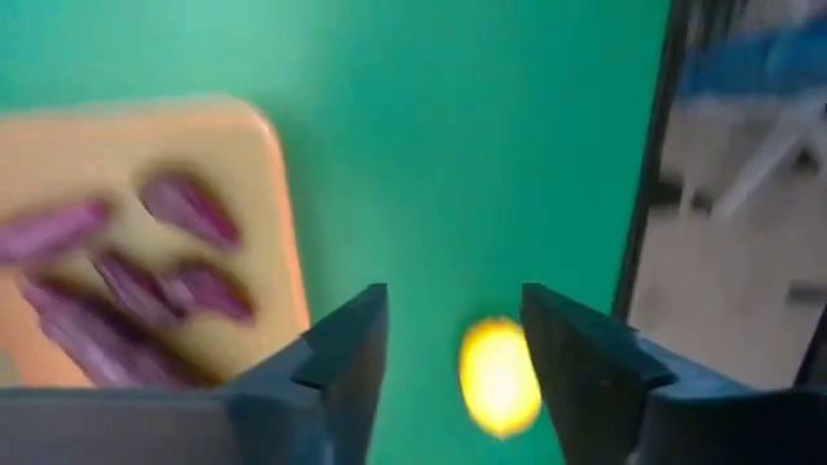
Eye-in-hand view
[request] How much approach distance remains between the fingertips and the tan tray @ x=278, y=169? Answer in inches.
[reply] 5 in.
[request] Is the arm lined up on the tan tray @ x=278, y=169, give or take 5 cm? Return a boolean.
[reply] False
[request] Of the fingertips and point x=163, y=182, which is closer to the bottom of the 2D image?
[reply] The fingertips.
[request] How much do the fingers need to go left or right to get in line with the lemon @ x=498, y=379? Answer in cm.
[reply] Right: 4 cm.
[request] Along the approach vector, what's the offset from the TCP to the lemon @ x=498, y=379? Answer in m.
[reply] 0.11 m.
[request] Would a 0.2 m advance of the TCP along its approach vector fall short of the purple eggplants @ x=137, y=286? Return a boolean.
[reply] False
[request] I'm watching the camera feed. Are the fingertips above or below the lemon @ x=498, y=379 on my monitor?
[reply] Above.
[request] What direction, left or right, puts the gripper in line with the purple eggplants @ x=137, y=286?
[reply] Left.
